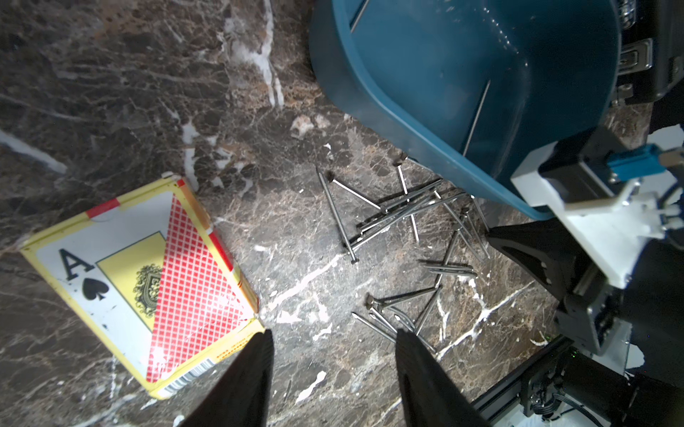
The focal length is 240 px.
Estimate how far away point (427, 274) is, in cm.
23.5
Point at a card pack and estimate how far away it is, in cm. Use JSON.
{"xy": [148, 281], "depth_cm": 12.3}
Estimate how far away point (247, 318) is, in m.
0.147
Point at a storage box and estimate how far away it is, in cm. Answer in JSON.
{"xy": [444, 55], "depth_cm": 19.9}
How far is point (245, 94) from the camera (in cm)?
14.5
